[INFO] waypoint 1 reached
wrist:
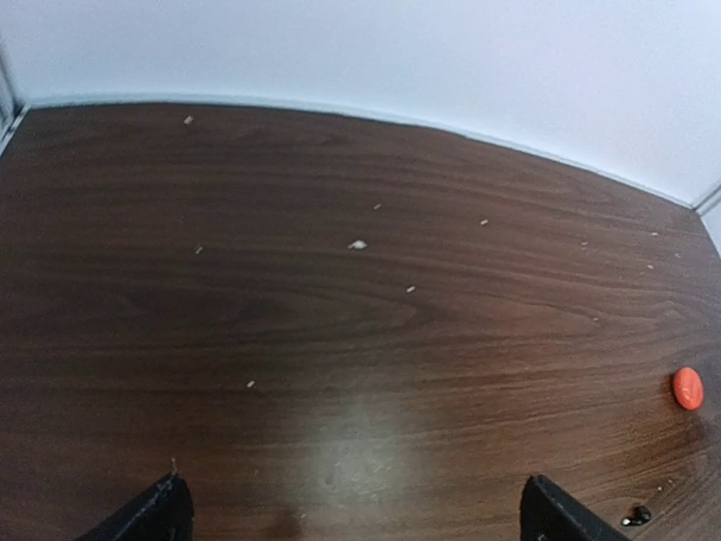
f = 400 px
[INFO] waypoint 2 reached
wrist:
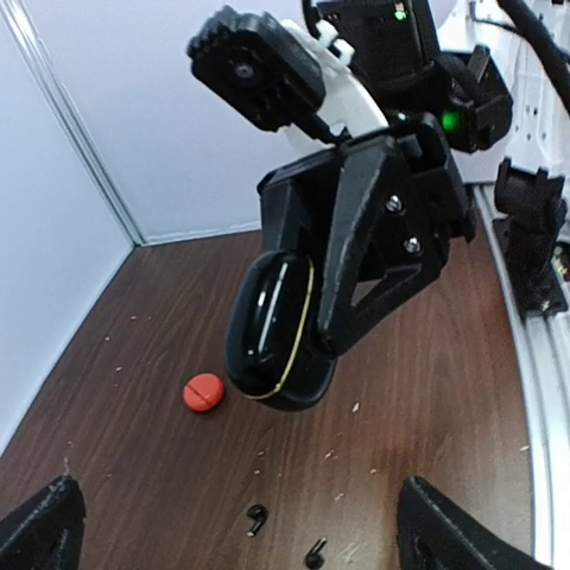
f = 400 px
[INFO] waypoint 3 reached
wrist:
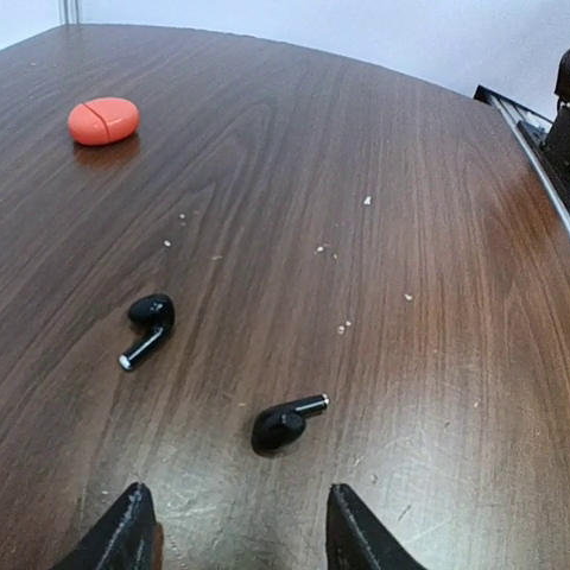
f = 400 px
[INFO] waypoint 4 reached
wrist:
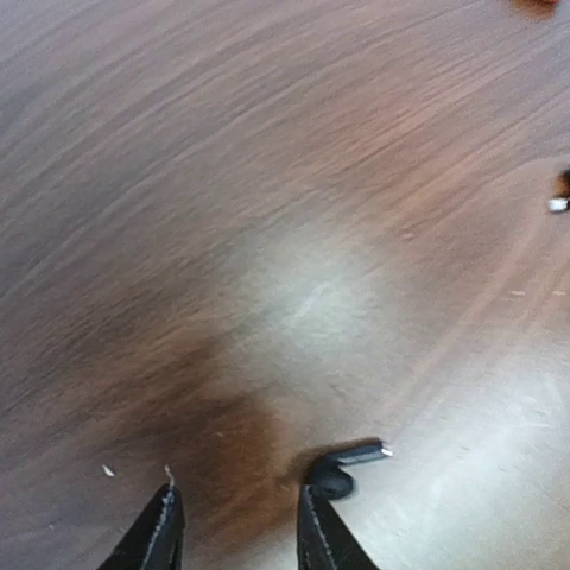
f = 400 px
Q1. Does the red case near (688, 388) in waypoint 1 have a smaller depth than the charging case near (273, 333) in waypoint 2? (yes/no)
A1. no

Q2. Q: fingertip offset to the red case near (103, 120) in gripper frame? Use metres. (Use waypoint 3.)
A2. left: 0.089 m, up: 0.095 m and forward: 0.196 m

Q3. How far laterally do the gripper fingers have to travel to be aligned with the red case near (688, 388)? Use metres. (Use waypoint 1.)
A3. right: 0.373 m

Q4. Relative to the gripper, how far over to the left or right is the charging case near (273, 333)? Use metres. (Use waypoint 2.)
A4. right: 0.010 m

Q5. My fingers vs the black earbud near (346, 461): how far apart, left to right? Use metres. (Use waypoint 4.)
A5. right: 0.037 m

